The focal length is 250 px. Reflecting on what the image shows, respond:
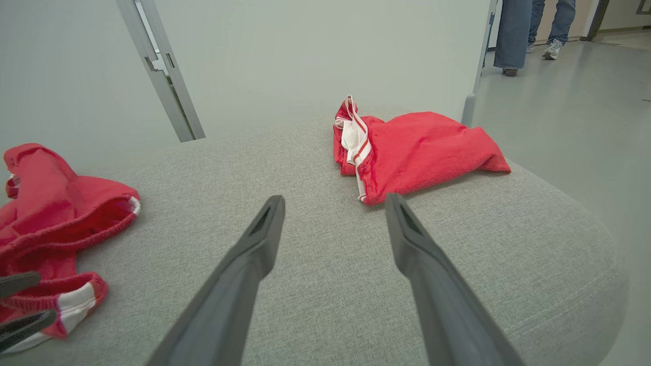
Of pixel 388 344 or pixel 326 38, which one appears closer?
pixel 388 344

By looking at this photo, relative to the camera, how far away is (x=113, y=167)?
15.81 inches

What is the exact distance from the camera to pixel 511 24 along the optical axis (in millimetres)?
2111

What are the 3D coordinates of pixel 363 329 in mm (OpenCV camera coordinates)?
(28, 108, 183)

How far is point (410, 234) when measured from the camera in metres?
0.086

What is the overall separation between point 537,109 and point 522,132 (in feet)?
1.413

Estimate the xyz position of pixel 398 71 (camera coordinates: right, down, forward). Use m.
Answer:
(0.243, -0.368, 0.835)

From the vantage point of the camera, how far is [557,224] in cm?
24.5

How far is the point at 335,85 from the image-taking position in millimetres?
806

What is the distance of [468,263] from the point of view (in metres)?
0.216

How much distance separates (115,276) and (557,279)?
0.385 m

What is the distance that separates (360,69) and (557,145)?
50.63 inches

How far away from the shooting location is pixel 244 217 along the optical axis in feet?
0.884

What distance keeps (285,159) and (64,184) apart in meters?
0.261

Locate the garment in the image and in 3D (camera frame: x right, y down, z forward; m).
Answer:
(51, 203), at (-0.272, 0.021, 0.238)

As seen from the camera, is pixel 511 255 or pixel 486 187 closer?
pixel 511 255

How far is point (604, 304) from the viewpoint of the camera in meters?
0.194

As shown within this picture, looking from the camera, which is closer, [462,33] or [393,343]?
[393,343]
